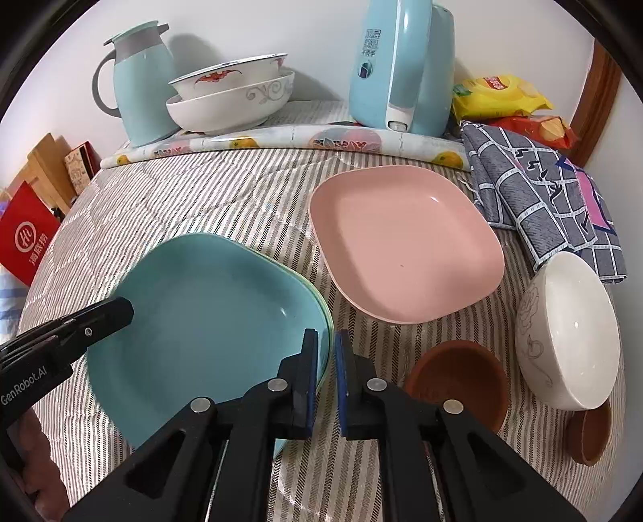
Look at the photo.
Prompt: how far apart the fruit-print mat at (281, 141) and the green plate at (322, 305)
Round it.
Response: approx. 8 in

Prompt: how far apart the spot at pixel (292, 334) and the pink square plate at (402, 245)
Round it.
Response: approx. 5 in

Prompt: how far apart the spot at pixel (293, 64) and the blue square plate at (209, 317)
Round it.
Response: approx. 17 in

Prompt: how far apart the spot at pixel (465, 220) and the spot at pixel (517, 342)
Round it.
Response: approx. 4 in

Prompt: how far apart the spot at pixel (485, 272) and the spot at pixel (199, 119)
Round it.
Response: approx. 14 in

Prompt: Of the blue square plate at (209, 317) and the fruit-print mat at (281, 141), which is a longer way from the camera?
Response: the fruit-print mat

